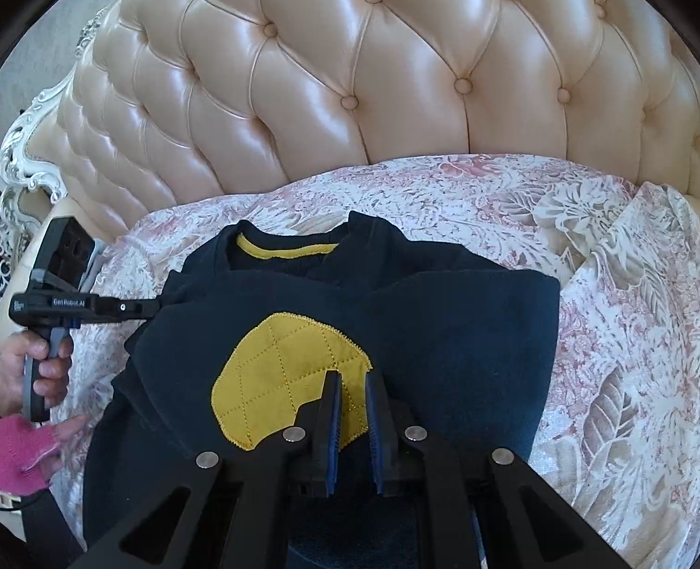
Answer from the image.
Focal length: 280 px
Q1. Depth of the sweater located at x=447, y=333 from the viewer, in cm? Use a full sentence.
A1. From where the picture was taken, the sweater located at x=447, y=333 is about 10.2 cm away.

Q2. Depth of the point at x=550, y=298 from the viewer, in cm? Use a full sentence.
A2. From where the picture was taken, the point at x=550, y=298 is about 10.1 cm away.

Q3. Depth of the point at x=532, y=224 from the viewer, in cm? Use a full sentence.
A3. From where the picture was taken, the point at x=532, y=224 is about 18.1 cm away.

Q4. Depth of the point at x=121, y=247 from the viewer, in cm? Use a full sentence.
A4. From where the picture was taken, the point at x=121, y=247 is about 43.3 cm away.

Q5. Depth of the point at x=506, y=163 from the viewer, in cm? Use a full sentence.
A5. From where the picture was taken, the point at x=506, y=163 is about 25.7 cm away.

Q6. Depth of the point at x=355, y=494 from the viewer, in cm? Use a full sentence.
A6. From where the picture was taken, the point at x=355, y=494 is about 8.0 cm away.

